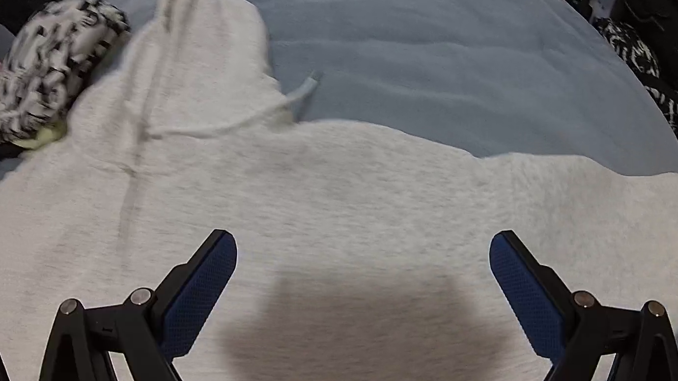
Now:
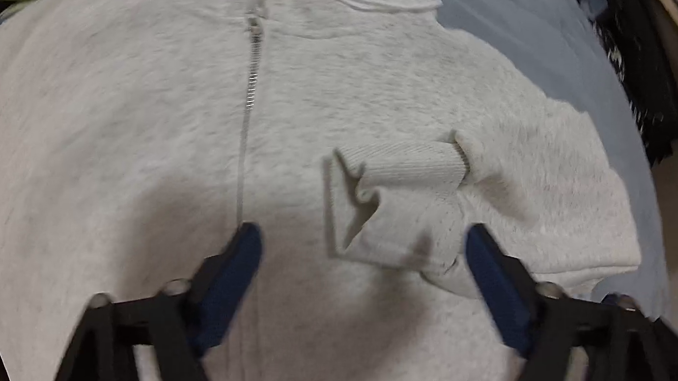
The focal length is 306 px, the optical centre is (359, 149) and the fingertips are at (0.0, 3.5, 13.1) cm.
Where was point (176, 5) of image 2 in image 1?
[90, 164]
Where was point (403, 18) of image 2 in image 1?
[235, 136]
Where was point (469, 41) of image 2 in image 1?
[315, 135]
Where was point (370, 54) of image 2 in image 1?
[201, 181]
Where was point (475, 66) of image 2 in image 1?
[323, 163]
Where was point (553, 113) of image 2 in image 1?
[490, 178]
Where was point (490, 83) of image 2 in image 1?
[357, 175]
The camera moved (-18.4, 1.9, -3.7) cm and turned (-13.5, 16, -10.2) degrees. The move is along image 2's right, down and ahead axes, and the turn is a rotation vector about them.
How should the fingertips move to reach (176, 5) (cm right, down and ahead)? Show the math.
In image 1: (90, 164)
Lens distortion: too large to triangulate
Depth by eye ≈ 16.6 cm
Right of the camera ≈ -12.6 cm
Down from the camera ≈ -10.0 cm
From the fingertips = (right, down, depth) − fingertips = (-12.6, -10.0, 16.6) − (0.0, 3.5, 13.1) = (-12.6, -13.5, 3.5) cm
Between the fingers? no
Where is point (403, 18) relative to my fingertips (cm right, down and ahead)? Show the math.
In image 1: (235, 136)
Lens distortion: small
Without the rotation = (235, 136) rotated by (13.5, -16, 10.2) degrees = (122, 16)
Parallax in x = 122 − 403 = -281 px
Pixels from centre = 122 − 359 = -237 px
Depth = (focal length × move right − pixels from centre × move ahead) / parallax = (306 × (-18.4) − (-237) × (-3.7)) / (-281) = (-5630.4 − 876.9) / (-281) = -6507.3 / (-281) = 23.2 cm
Right of the camera ≈ 3.6 cm
Down from the camera ≈ -10.8 cm
From the fingertips = (right, down, depth) − fingertips = (3.6, -10.8, 23.2) − (0.0, 3.5, 13.1) = (3.6, -14.3, 10.1) cm
Between the fingers? no
